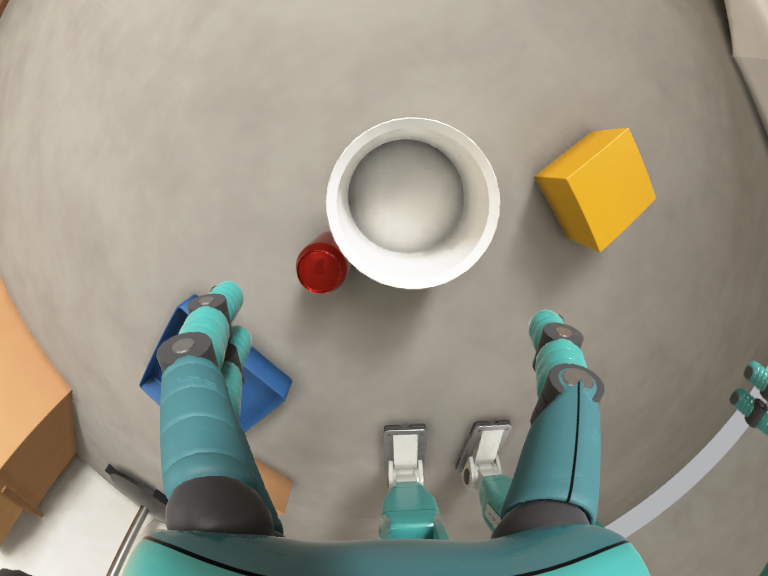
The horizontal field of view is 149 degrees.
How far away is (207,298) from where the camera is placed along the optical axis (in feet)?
0.324

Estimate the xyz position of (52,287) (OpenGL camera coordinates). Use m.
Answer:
(-1.047, 0.002, -0.495)

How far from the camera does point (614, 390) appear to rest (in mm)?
594

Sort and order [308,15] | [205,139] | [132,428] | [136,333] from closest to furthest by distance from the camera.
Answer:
1. [308,15]
2. [205,139]
3. [136,333]
4. [132,428]

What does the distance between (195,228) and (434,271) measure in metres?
0.423

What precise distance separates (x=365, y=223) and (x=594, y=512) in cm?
44.0

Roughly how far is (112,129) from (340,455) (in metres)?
0.934

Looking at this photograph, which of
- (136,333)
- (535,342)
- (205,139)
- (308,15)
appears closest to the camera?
(535,342)

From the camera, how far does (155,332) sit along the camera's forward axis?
0.533 m

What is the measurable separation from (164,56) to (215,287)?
1.943ft

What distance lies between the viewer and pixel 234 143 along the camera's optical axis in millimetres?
397

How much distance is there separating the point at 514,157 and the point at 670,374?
2.888 feet

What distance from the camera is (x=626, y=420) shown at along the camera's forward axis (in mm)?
651

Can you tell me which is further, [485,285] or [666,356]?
[666,356]

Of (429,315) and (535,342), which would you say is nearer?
(535,342)

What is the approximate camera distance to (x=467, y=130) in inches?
15.44

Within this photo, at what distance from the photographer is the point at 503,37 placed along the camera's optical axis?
0.326 m

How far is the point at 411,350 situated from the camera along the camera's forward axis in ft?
1.750

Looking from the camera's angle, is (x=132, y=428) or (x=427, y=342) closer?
(x=427, y=342)

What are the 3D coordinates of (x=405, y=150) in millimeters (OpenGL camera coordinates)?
(32, 204, -403)

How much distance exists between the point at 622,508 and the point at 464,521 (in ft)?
4.300

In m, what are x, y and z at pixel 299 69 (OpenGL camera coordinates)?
(-0.131, 0.340, -0.355)

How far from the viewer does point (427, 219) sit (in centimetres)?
44.2
